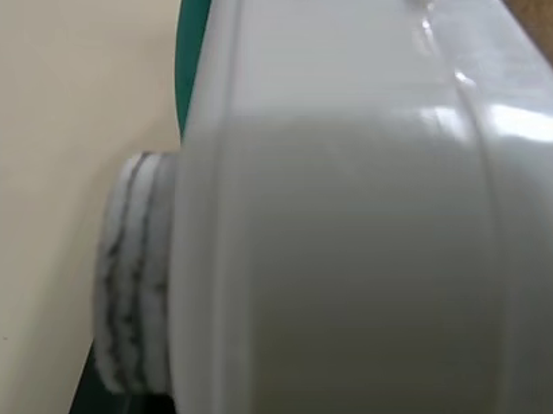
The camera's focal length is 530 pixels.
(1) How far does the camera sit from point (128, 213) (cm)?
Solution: roughly 5.5 cm
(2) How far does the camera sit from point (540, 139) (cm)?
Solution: roughly 5.2 cm
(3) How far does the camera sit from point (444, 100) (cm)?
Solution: roughly 5.3 cm
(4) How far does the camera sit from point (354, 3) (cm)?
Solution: roughly 6.7 cm
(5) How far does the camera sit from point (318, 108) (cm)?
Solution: roughly 5.1 cm
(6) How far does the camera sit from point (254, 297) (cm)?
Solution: roughly 5.0 cm
